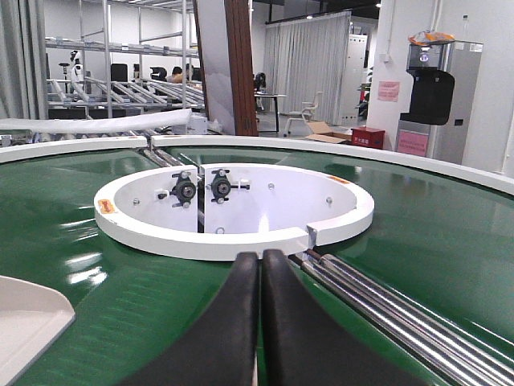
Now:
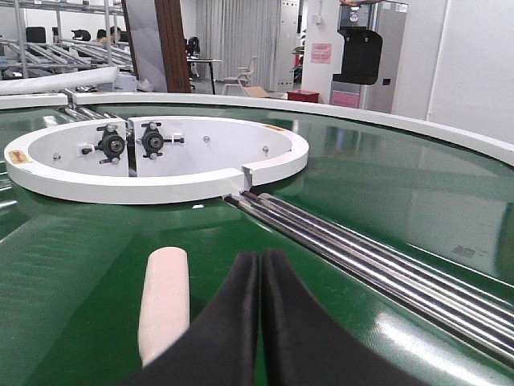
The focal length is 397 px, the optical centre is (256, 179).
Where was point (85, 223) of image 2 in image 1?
[161, 278]
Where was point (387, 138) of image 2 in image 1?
[457, 192]
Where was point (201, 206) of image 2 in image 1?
hidden
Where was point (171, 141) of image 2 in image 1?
[238, 187]
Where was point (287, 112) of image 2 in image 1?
[351, 158]
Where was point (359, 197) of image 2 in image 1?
[426, 264]
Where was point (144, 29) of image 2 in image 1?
[217, 74]
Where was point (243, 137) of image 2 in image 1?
[307, 187]
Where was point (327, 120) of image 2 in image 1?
[393, 167]
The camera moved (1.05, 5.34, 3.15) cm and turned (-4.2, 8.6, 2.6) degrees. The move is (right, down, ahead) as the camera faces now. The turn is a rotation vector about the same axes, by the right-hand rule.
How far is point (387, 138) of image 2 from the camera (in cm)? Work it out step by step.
Same point in image 1: (457, 192)
Lens distortion: small
Corrected for the turn = (457, 192) rotated by (4.2, -8.6, -2.6) degrees = (387, 156)
Parallax in y = 156 - 138 = 18 px
Pixels from centre = 156 - 179 = -23 px
Depth = (focal length * move down - pixels from centre * move ahead) / parallax = (397 * 5.34 - (-23) * 3.15) / 18 = (2119.98 - (-72.45)) / 18 = 2192.43 / 18 = 121.8 cm
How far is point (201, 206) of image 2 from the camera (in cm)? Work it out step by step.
Same point in image 1: hidden, so can't triangulate
Estimated depth ≈ 64.7 cm
